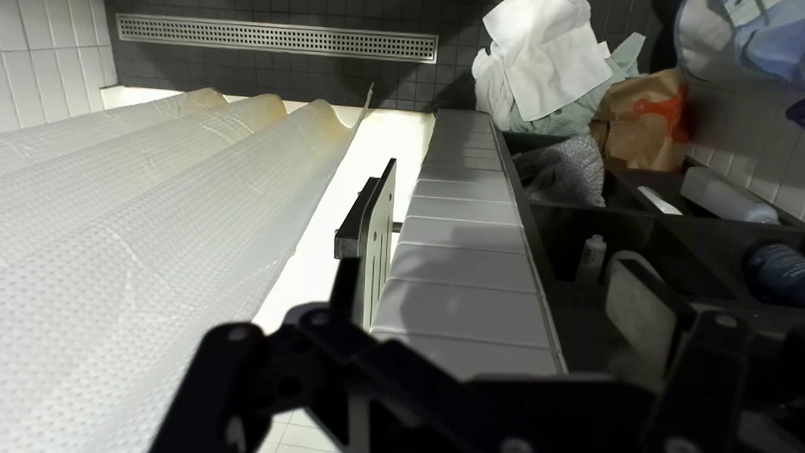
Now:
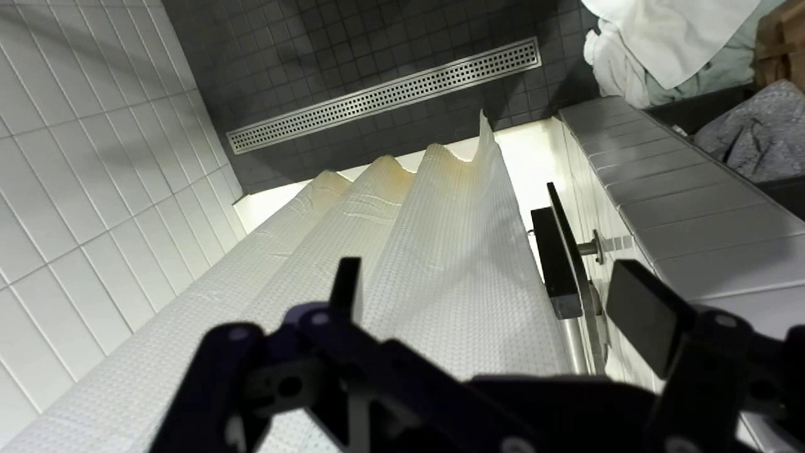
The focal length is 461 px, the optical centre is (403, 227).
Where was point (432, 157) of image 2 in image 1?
[311, 108]
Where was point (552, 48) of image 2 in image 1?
[448, 51]
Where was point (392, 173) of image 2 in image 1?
[270, 109]
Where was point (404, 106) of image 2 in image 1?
[304, 54]
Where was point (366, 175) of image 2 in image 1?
[243, 102]
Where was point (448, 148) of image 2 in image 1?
[333, 109]
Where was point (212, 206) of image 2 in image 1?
[75, 81]
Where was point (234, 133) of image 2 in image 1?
[124, 17]
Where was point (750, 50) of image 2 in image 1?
[592, 112]
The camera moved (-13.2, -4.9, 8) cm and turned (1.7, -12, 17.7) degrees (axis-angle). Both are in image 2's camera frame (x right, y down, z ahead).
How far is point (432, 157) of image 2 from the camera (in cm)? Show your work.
Match in image 1: (311, 108)
Lens distortion: small
With the camera's turn undone = (311, 108) rotated by (-1.7, 12, -17.7) degrees = (379, 143)
Disparity in x = 379 - 432 = -53 px
Pixels from centre = 379 - 403 = -24 px
Depth = (focal length · move right - pixels from centre · move ahead) / disparity = (461 · (-13.2) - (-24) · 8) / (-53) = (-6085.2 - (-192)) / (-53) = -5893.2 / (-53) = 111.2 cm
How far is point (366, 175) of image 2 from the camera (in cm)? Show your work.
Match in image 1: (243, 102)
Lens distortion: small
With the camera's turn undone = (243, 102) rotated by (-1.7, 12, -17.7) degrees = (318, 160)
Disparity in x = 318 - 366 = -48 px
Pixels from centre = 318 - 403 = -85 px
Depth = (focal length · move right - pixels from centre · move ahead) / disparity = (461 · (-13.2) - (-85) · 8) / (-48) = (-6085.2 - (-680)) / (-48) = -5405.2 / (-48) = 112.6 cm
